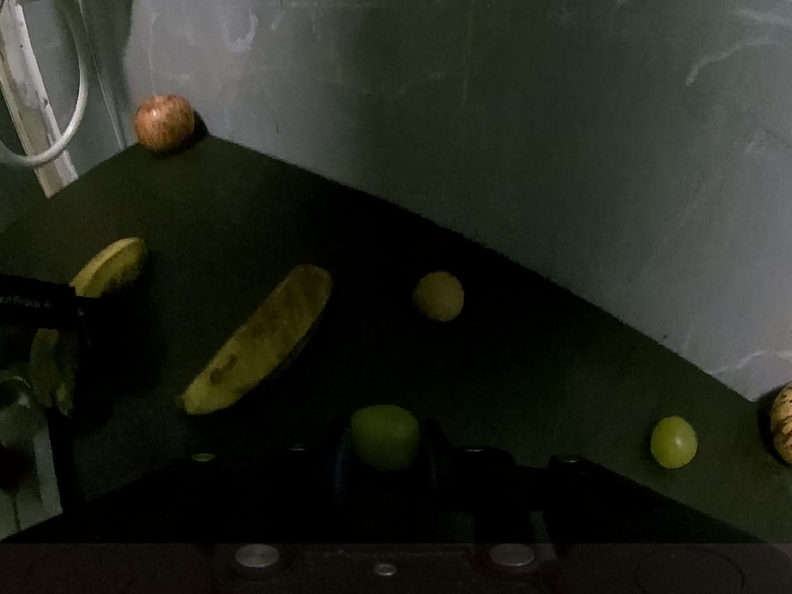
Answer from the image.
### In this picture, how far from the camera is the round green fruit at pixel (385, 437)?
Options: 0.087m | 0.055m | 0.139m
0.139m

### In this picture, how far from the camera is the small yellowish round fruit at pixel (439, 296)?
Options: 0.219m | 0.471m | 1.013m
0.219m

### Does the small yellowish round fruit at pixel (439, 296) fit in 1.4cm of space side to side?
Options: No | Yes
No

